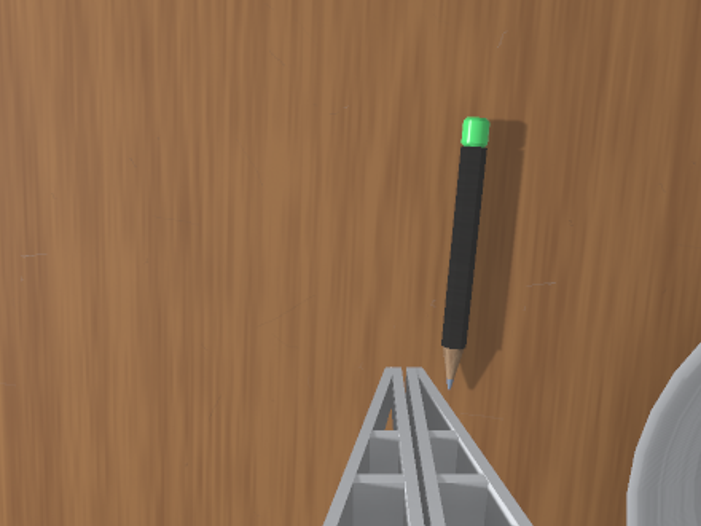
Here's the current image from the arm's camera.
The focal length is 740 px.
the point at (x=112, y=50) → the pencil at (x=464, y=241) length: 127 mm
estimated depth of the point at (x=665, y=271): 234 mm
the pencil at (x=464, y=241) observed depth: 230 mm
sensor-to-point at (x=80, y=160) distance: 245 mm
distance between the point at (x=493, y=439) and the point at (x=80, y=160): 165 mm
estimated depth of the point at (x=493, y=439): 244 mm
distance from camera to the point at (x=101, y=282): 249 mm
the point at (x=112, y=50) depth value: 240 mm
